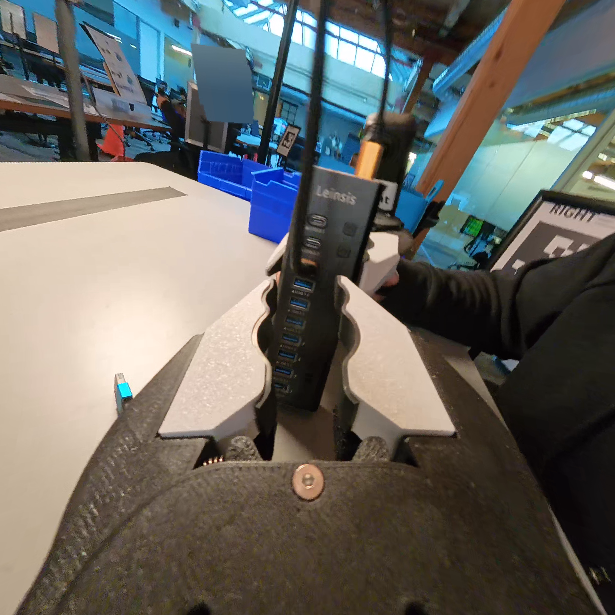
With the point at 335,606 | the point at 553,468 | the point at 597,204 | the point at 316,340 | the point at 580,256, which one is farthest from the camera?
the point at 597,204

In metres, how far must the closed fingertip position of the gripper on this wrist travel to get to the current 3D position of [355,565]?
0.126

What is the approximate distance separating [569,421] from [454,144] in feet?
5.391

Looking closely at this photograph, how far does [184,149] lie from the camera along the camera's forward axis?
1951 mm

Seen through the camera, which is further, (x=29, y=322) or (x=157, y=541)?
(x=29, y=322)

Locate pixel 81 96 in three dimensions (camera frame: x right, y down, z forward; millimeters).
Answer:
(-433, -403, 494)

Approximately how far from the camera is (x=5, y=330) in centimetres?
18.4

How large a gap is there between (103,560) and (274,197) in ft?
1.494

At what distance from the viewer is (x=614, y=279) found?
0.793 ft

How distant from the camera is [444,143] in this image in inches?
56.56

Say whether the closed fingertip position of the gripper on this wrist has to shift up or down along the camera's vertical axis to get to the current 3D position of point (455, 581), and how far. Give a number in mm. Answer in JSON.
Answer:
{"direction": "down", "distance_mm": 57}

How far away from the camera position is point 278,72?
1.228 meters

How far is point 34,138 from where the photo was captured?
3.087 m

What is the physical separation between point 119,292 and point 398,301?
0.327 m

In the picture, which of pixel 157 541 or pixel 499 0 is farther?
pixel 499 0

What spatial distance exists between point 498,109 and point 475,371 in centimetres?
166.3

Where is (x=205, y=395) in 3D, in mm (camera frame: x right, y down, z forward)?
(-28, 25, 72)

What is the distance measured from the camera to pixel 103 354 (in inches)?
7.61

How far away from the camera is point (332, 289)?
16.1 centimetres

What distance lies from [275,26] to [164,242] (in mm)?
6998

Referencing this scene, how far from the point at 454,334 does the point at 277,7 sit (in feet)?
23.328

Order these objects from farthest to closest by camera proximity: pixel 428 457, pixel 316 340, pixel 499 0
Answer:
pixel 499 0
pixel 316 340
pixel 428 457

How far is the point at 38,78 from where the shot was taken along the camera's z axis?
355.0 centimetres

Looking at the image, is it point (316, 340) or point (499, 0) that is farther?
point (499, 0)

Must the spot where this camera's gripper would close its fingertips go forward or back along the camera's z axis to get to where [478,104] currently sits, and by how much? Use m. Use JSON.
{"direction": "forward", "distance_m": 1.166}

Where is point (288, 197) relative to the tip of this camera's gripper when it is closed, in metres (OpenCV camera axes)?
(-0.032, -0.168, 0.278)

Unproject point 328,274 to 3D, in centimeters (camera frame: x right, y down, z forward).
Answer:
(1.3, -2.0, 15.8)
